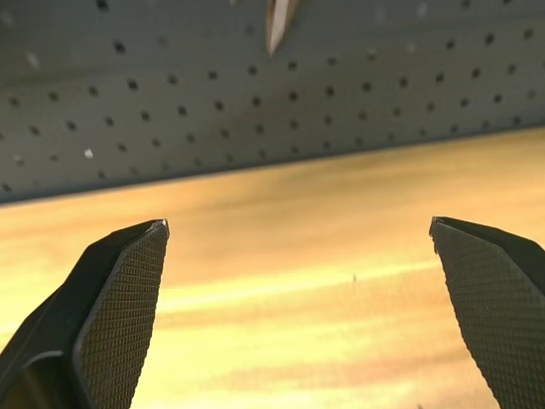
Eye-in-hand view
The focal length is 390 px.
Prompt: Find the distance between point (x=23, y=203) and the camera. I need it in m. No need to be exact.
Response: approx. 0.30 m

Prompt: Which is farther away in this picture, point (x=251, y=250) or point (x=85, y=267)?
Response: point (x=251, y=250)

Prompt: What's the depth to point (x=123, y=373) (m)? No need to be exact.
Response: approx. 0.07 m

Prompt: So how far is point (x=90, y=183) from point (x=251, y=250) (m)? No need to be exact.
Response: approx. 0.15 m

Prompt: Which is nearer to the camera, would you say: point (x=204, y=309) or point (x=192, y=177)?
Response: point (x=204, y=309)

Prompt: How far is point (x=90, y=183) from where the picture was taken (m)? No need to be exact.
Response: approx. 0.30 m

